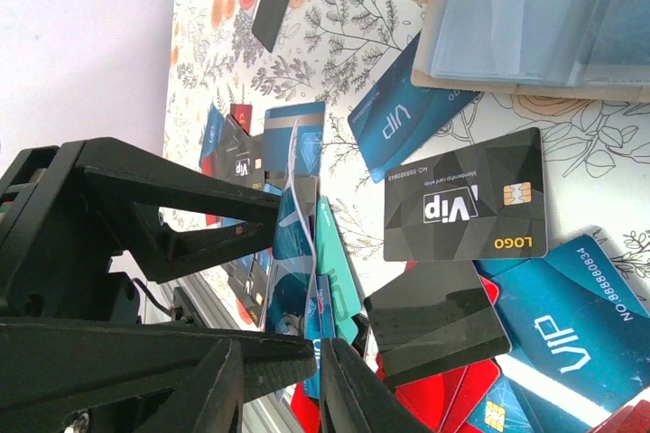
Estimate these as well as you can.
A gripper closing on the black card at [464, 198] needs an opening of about 5.3 centimetres.
